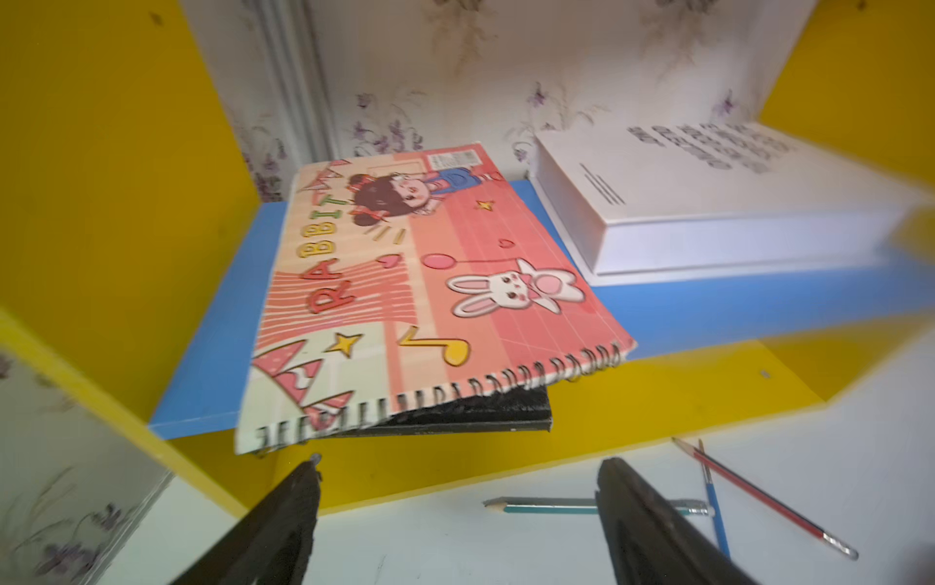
Input: How far ahead of the fingertips is the green pencil located at (x=556, y=505), measured along the gripper's pointing direction, in m?
Output: 0.092
Input: Work out how far left or right the blue board located at (x=227, y=314) is from the claw. (in m) Use signs: + is right.
Output: -0.140
Input: Which direction along the image's vertical axis must the gripper shift to point at the red pencil located at (x=760, y=497)?
Output: down
Input: How far forward is the pink notebook located at (x=430, y=284), measured from the fingertips along where the gripper points, in m?
Output: 0.121
Input: How far is the thin blue stick located at (x=719, y=527) from where the fingertips are, in m?
Output: 0.263
Input: If the hand keeps moving straight where it points, how far until the fingertips are level with the thick white book located at (x=709, y=202), in m?
Output: 0.142
